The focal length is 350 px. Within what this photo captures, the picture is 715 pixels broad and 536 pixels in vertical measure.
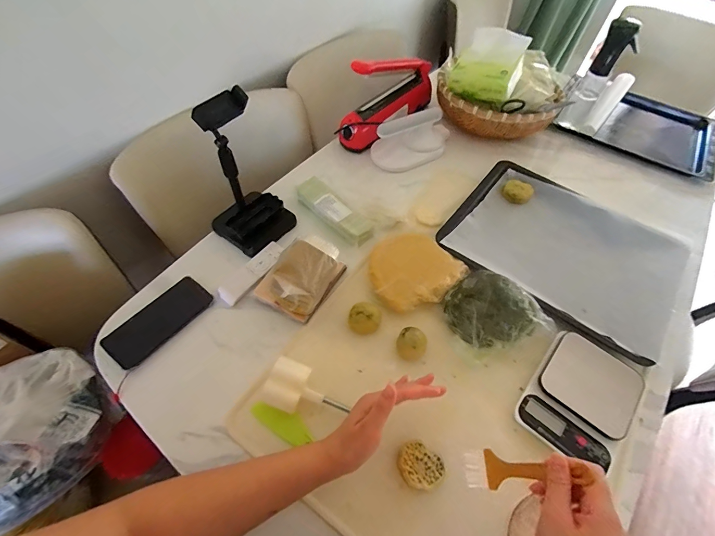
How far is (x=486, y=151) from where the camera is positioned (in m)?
0.88

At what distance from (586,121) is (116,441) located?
1.22 metres

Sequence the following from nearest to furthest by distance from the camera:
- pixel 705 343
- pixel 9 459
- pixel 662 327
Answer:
1. pixel 9 459
2. pixel 662 327
3. pixel 705 343

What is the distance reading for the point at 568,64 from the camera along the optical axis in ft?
5.23

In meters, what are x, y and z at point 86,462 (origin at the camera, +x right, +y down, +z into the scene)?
(-0.402, 0.289, 0.520)

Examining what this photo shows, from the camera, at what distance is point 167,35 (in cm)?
60.3

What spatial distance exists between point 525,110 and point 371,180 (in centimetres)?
38.3

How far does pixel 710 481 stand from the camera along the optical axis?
1120mm

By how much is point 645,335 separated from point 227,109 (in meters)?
0.73

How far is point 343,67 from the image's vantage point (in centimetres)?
87.1

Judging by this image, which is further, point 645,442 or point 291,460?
point 645,442

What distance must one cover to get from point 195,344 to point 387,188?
18.82 inches

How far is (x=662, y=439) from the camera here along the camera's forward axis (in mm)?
1209

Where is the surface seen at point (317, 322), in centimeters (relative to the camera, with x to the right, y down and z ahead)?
(-6.5, 8.9, 57.1)

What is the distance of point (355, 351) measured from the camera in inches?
21.78

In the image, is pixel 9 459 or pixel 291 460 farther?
pixel 9 459

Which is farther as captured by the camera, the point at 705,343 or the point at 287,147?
the point at 705,343

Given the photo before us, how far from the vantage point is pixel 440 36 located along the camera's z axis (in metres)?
1.22

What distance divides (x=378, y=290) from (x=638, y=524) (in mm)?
1166

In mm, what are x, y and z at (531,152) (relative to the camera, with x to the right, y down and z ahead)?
(447, -295, 894)

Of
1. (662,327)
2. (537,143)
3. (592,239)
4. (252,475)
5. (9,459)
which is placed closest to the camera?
(252,475)

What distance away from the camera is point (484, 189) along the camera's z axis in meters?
0.74

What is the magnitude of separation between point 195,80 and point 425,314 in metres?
0.72
